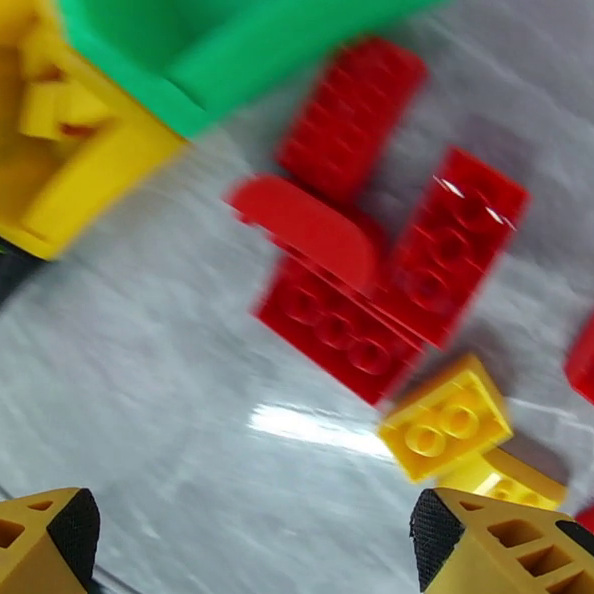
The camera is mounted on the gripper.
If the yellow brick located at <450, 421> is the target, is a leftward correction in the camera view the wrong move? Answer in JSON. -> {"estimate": "yes"}
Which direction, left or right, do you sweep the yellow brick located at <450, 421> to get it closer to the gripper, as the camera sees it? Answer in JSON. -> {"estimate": "left"}
